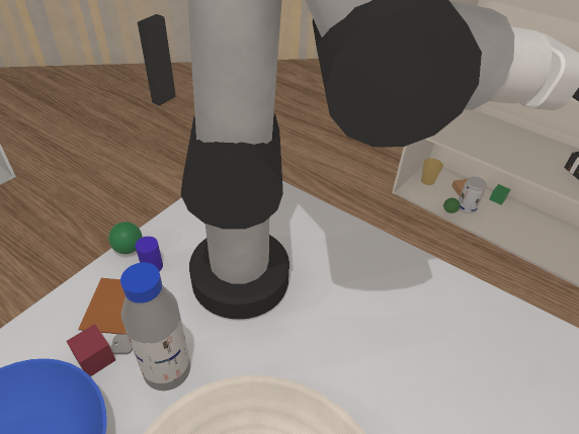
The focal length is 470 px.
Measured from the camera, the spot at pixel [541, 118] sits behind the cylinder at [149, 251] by 122.3 cm.
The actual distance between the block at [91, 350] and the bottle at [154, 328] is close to 10.7 cm.
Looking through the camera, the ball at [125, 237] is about 53.0 cm away.
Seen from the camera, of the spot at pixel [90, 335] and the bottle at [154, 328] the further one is the spot at pixel [90, 335].
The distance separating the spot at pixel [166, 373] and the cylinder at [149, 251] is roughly 14.8 cm.
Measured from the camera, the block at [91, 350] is 42.9 cm away.
